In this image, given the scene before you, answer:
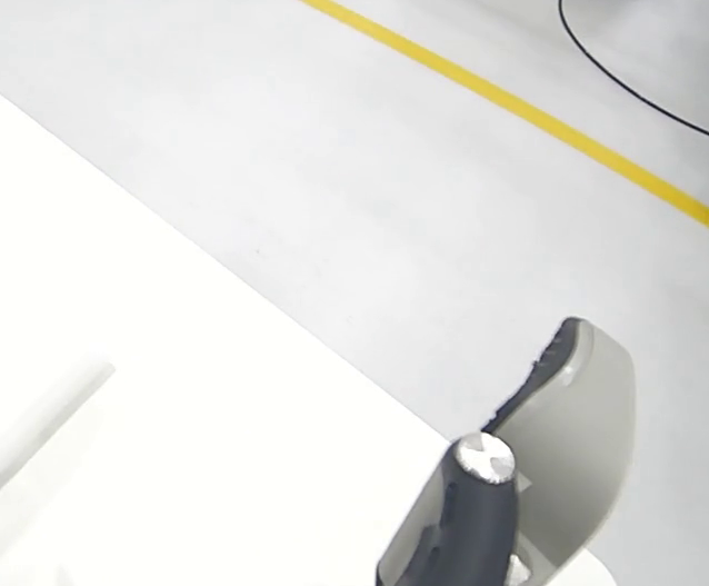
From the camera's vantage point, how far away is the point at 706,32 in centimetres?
260.8

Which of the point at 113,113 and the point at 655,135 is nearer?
the point at 113,113

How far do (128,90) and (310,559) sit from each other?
1.40 meters

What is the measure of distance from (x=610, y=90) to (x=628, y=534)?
1.52m

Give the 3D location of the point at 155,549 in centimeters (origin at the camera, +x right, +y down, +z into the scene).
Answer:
(-10.9, 14.3, 27.2)

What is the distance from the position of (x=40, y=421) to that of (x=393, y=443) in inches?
8.51

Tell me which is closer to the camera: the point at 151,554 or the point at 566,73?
the point at 151,554

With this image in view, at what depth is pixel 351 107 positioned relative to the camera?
1579 mm

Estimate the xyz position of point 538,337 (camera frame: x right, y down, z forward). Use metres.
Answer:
(0.386, 0.103, 1.288)

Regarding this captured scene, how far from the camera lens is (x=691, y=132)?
6.671ft

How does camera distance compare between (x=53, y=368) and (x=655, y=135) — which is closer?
(x=53, y=368)

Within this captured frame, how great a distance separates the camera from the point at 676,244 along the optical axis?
64.44 inches

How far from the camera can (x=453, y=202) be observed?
4.804 feet

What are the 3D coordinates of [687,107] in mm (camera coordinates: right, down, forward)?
(1134, -638, 2132)

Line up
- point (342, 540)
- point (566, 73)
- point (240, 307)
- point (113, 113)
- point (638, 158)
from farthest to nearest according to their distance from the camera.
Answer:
point (566, 73) → point (638, 158) → point (113, 113) → point (240, 307) → point (342, 540)

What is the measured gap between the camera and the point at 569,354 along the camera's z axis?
9.6 centimetres

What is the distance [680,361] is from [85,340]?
1.41 m

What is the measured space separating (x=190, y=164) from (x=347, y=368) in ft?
3.45

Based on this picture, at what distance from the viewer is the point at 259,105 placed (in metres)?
1.48

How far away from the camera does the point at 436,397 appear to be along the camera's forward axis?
111.2 cm

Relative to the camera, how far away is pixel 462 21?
206.7 cm

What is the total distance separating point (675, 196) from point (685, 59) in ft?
3.09

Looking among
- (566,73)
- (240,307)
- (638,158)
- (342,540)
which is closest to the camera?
(342,540)
